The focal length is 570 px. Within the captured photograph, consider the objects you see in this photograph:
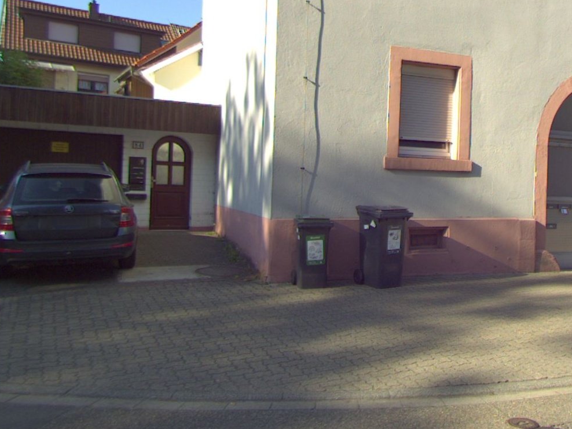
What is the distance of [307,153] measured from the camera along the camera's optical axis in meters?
8.01

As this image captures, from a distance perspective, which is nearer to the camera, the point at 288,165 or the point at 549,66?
the point at 288,165

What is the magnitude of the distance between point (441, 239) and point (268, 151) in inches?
115

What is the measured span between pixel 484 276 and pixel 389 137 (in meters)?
2.38

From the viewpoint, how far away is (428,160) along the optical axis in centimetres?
845

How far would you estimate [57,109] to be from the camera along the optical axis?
11851 mm

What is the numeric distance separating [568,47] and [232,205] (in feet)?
21.3

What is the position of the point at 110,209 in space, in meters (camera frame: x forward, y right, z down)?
(8.03, -2.23, -0.08)

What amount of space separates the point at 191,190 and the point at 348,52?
6.37 meters

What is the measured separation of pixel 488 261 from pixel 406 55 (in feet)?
11.1

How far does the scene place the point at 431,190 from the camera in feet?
27.8

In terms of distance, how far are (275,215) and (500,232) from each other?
3.63 metres

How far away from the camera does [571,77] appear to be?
29.2 ft

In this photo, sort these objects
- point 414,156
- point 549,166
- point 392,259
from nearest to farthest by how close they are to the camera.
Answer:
point 392,259 → point 414,156 → point 549,166

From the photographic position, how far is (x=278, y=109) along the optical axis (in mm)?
7891

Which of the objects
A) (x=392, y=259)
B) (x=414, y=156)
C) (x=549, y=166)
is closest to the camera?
(x=392, y=259)

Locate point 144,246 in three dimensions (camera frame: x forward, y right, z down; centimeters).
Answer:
(998, -225, 49)

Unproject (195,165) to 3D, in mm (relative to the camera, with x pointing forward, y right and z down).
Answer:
(13427, -1962, -1070)

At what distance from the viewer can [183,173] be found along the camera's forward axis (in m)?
13.6

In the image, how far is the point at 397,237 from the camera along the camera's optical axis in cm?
788

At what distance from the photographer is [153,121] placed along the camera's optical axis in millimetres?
13037

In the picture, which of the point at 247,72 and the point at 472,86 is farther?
the point at 247,72

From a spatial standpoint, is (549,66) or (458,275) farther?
(549,66)
